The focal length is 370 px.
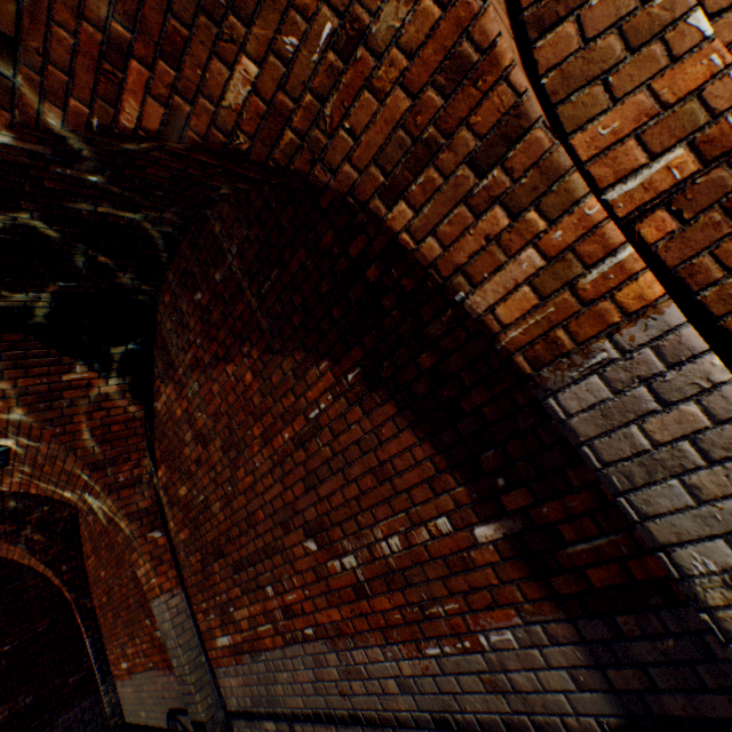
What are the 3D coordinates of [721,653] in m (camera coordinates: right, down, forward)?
(1.18, 0.96, 1.22)

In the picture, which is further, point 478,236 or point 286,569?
point 286,569

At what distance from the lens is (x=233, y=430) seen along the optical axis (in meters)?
3.02

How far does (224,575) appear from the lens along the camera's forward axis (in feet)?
11.2

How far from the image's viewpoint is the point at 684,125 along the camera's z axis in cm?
104

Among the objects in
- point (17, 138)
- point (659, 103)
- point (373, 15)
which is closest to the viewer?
point (659, 103)

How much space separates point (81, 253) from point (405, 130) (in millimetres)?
2792

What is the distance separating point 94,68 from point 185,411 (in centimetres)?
270

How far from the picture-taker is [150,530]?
4.15m

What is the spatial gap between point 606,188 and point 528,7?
68 cm

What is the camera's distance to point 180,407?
3.62 meters

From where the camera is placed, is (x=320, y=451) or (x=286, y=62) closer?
(x=286, y=62)

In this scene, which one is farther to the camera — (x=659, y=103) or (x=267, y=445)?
(x=267, y=445)

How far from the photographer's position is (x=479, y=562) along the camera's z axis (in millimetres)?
1740

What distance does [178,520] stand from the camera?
396 centimetres

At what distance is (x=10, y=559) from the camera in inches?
265

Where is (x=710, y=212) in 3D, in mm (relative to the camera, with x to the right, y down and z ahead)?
(983, -438, 1043)

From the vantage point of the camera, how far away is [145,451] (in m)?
4.28

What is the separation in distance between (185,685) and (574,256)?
5.27m

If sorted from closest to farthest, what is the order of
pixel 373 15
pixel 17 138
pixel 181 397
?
pixel 373 15, pixel 17 138, pixel 181 397

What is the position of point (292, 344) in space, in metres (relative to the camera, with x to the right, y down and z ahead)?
(-0.49, -0.14, 2.43)

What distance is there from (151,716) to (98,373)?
17.8 ft

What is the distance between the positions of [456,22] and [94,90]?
59.9 inches
